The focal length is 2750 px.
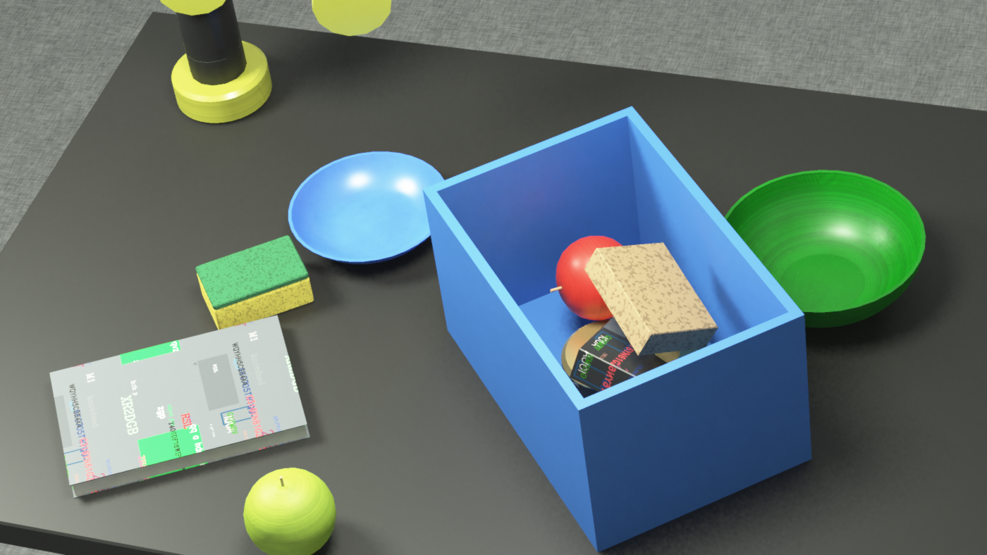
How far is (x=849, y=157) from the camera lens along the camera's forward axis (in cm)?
255.1

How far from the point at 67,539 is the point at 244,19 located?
2.034m

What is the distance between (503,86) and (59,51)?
1724 millimetres

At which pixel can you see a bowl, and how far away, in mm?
(832, 241), 2463 mm

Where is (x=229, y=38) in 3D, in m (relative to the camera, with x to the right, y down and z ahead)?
(-0.255, -0.231, 2.650)

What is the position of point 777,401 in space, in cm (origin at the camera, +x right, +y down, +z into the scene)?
(23.0, 10.0, 222.2)

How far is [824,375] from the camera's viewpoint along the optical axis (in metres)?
2.355

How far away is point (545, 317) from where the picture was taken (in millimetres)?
2440

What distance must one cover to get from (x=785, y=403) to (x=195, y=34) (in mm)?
744

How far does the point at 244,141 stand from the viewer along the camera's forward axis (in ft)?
8.750

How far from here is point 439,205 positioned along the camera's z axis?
231.3 centimetres

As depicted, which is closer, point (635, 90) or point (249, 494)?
point (249, 494)

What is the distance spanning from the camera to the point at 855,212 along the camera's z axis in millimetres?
2459

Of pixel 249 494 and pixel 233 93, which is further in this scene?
pixel 233 93

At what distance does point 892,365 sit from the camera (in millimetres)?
2354

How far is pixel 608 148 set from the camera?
2.383 metres

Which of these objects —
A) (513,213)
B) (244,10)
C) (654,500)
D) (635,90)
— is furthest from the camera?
(244,10)

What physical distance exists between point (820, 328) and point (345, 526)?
0.452 meters
